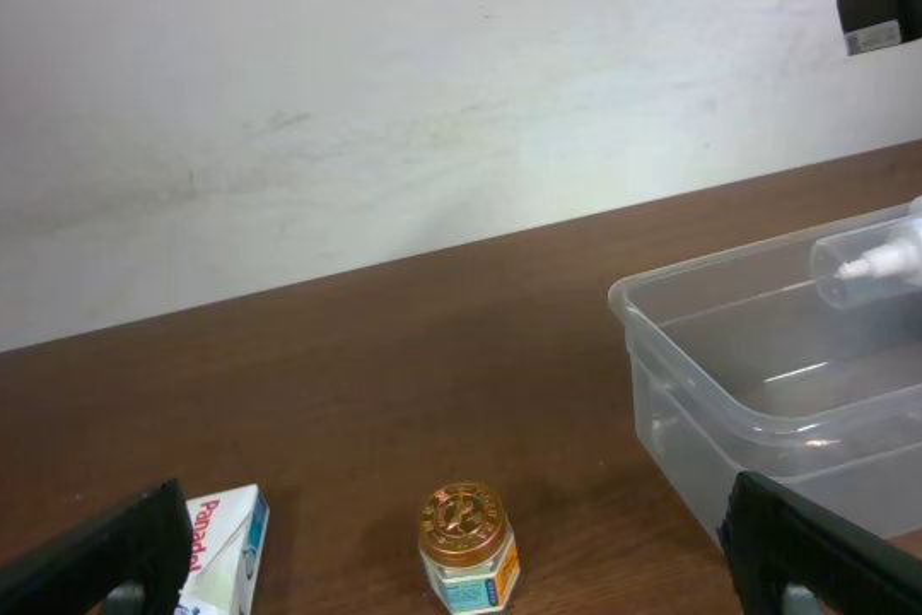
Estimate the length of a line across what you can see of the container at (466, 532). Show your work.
Actual size ≈ 3.9 cm
Opposite edges: (424, 559), (512, 540)
Size in the image = √((512 − 424)² + (559 − 540)²) = 90 px
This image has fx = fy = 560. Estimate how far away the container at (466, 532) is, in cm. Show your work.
Distance = focal length × actual size ÷ size in the image = 560 × 3.9 ÷ 90 = 24.3 cm
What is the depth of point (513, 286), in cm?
52.9
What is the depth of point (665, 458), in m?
0.299
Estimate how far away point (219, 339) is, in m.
0.535
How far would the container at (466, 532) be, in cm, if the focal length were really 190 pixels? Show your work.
Distance = focal length × actual size ÷ size in the image = 190 × 3.9 ÷ 90 = 8.2 cm
